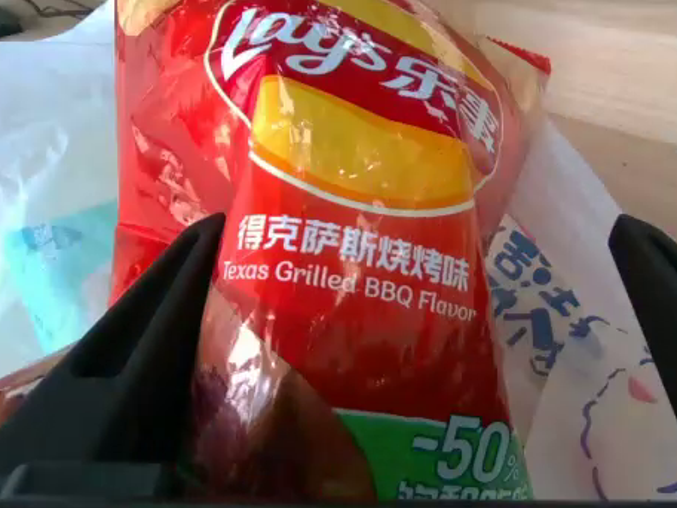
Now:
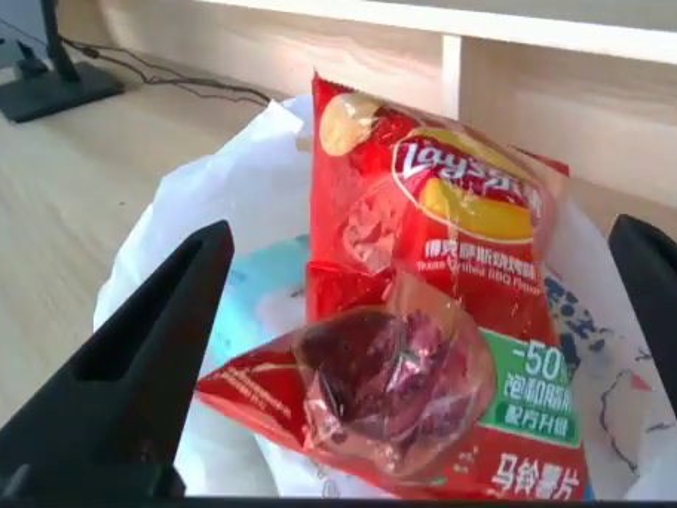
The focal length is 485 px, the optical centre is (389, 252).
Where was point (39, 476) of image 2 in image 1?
on the gripper
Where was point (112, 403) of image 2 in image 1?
on the gripper
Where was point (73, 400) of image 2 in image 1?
on the gripper
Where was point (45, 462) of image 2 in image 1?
on the gripper
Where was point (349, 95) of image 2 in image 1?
out of view
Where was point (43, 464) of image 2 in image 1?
on the gripper
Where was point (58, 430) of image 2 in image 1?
on the gripper
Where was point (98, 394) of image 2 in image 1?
on the gripper
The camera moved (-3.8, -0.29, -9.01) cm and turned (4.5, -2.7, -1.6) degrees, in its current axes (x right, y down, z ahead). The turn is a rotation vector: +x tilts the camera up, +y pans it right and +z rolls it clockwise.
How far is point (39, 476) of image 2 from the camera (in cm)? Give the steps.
Same point in image 1: it moves with the camera, so can't triangulate
Depth by eye: about 5.9 cm
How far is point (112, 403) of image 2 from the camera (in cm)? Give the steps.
Same point in image 1: it moves with the camera, so can't triangulate
Depth by eye: about 7.0 cm
